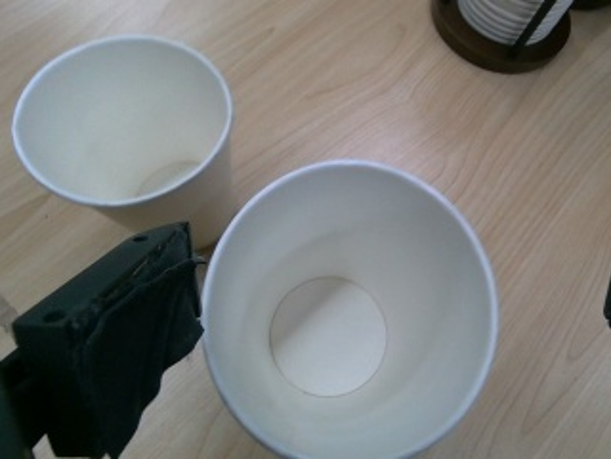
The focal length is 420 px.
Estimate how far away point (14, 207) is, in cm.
22.3
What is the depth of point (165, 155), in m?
0.229
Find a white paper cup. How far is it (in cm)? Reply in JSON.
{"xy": [121, 123], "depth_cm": 19.2}
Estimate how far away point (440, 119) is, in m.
0.281
